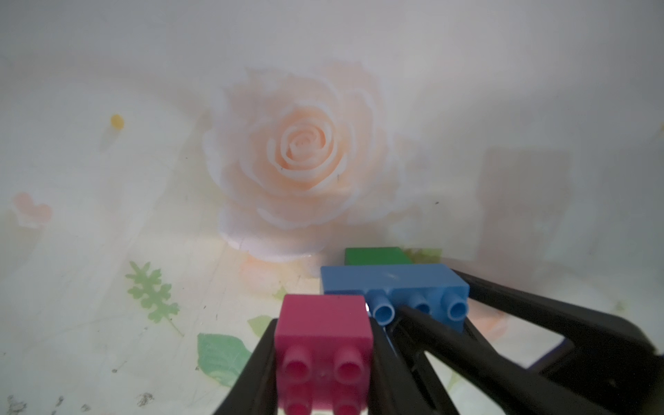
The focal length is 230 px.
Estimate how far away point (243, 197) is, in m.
0.12
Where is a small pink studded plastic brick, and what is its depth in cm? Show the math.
Pixel: (323, 338)
Edges: (276, 354), (372, 354)
Span in pixels = 372 − 276 = 96 px
True span ≈ 3.1 cm
Depth = focal length × true span ÷ span in pixels = 230 × 3.1 ÷ 96 = 7.4 cm
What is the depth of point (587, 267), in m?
0.15
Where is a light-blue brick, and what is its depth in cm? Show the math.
Pixel: (427, 287)
Edges: (322, 287), (467, 299)
Span in pixels = √((467 − 322)² + (299 − 287)²) = 145 px
True span ≈ 6.5 cm
Depth = focal length × true span ÷ span in pixels = 230 × 6.5 ÷ 145 = 10.3 cm
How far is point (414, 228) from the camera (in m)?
0.14
